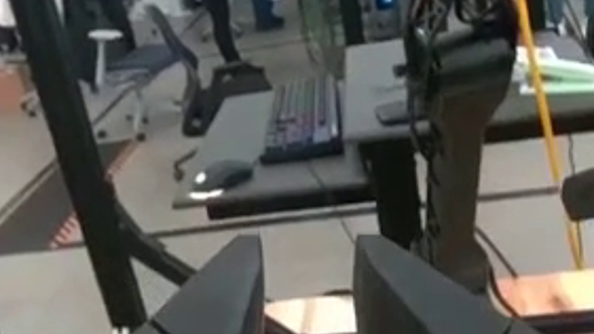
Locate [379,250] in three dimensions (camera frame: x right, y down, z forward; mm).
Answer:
(12, 12, 101)

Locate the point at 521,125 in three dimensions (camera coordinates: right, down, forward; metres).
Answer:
(0.357, -0.067, 1.117)

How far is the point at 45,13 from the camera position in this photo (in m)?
0.658

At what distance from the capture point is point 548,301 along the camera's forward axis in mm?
874

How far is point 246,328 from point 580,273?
36.58 inches

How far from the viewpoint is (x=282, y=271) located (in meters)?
2.865

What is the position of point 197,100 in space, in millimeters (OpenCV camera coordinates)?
(-577, -382, 3867)

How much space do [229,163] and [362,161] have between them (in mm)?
255

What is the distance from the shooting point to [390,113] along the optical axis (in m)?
1.188

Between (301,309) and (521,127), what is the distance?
47.1 centimetres

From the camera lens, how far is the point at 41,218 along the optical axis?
11.573 ft

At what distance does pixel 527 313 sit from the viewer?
85.6 cm

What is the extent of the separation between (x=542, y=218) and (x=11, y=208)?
108.62 inches

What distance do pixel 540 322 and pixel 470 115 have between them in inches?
13.84

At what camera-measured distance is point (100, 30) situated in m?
4.380

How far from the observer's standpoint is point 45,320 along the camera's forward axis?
2.639 metres

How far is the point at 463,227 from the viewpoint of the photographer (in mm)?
684

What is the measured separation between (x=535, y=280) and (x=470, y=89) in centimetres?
43.9
